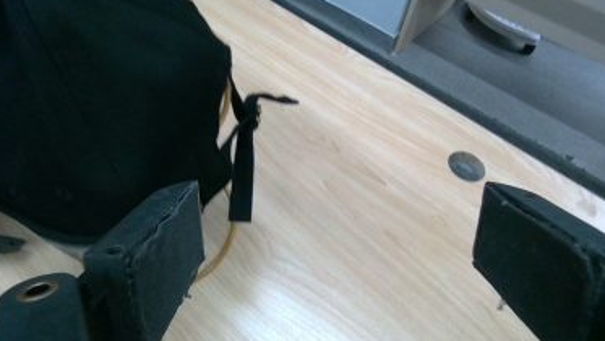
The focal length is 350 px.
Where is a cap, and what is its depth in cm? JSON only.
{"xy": [86, 96], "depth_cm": 15.7}
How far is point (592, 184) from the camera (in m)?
1.282
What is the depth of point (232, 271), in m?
0.345
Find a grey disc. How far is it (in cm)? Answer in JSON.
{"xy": [466, 166], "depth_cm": 46.0}
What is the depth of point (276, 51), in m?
0.553
